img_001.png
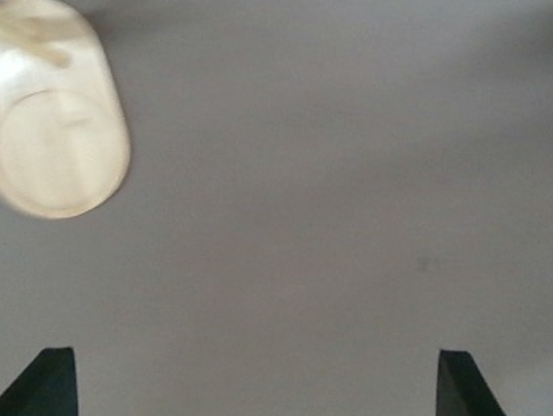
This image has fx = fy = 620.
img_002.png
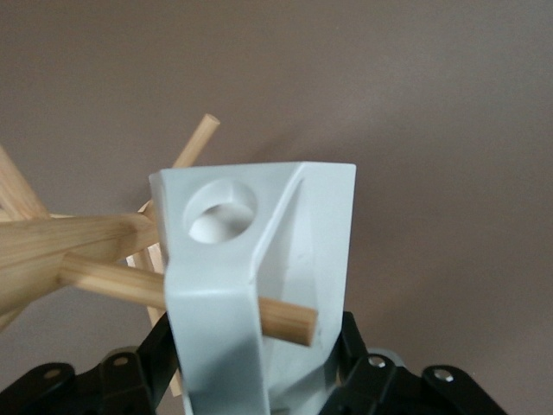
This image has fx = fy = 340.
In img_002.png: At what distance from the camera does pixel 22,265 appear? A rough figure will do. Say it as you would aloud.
Eighty-three millimetres
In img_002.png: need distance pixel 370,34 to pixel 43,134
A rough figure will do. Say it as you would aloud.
Three hundred sixty-five millimetres
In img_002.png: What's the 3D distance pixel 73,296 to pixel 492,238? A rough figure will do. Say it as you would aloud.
Four hundred seventy-three millimetres
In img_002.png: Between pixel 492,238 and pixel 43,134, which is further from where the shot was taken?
Pixel 492,238
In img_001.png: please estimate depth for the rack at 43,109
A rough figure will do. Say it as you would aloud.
Six hundred four millimetres
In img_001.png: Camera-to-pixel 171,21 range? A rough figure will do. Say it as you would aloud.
Six hundred sixteen millimetres
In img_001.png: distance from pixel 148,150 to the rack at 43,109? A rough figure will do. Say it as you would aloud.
One hundred nine millimetres
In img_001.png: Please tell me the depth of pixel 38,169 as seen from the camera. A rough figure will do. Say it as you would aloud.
Six hundred fourteen millimetres
